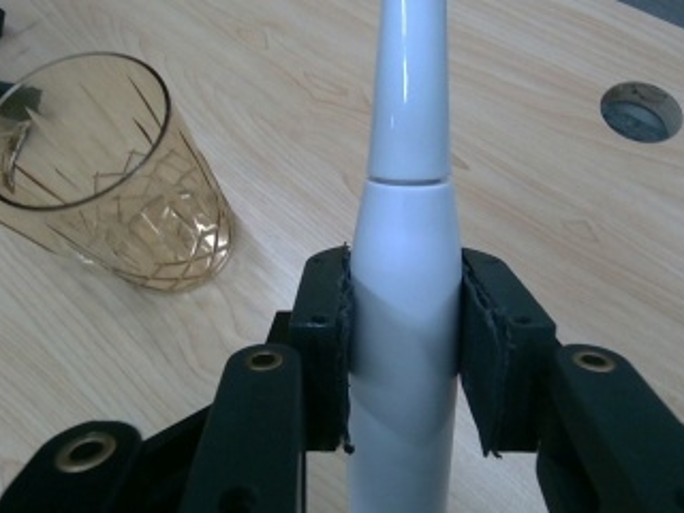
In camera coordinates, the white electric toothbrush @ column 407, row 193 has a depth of 8.5 centimetres.
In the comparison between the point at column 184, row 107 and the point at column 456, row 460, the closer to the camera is the point at column 456, row 460.
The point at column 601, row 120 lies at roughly 28.4 centimetres from the camera.
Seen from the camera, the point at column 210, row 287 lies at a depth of 26.0 centimetres.
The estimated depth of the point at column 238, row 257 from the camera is 26.6 centimetres.
